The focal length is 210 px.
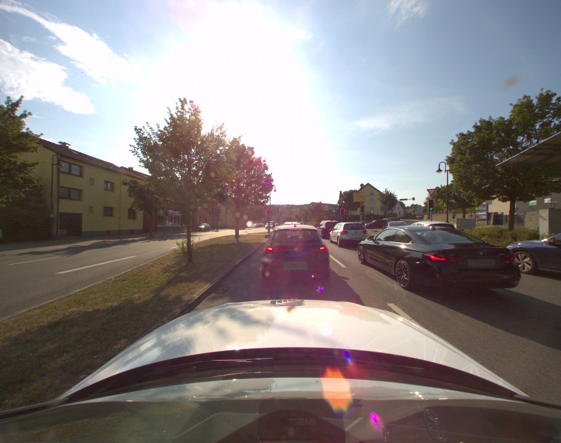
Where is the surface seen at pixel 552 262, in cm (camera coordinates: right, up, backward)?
(661, -103, -518)

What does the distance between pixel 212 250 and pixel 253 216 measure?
69693 mm

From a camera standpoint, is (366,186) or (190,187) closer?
(190,187)

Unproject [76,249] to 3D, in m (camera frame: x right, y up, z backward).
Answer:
(-12.60, -1.77, -12.71)

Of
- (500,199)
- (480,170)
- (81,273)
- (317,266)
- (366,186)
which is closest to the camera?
(317,266)

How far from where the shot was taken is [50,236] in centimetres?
1728

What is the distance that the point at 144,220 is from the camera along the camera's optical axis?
3112cm

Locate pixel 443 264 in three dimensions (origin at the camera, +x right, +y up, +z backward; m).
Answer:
(2.95, -0.80, -3.88)

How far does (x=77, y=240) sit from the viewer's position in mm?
17741

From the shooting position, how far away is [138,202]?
2232 centimetres

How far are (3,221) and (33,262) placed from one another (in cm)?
1085

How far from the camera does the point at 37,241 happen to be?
16.2 meters

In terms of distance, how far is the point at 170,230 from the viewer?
34991 millimetres

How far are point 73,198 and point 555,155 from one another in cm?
3352

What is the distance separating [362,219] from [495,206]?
83.4 feet

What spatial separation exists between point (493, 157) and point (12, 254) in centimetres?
2972

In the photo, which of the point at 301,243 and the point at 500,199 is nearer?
the point at 301,243

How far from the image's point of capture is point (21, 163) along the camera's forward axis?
1176 centimetres

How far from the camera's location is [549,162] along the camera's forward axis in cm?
1017

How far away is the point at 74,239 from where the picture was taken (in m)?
18.2

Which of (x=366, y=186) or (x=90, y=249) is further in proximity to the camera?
(x=366, y=186)

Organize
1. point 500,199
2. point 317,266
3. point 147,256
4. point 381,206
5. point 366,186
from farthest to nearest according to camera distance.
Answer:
point 366,186, point 381,206, point 500,199, point 147,256, point 317,266

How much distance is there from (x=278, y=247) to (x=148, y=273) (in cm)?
385
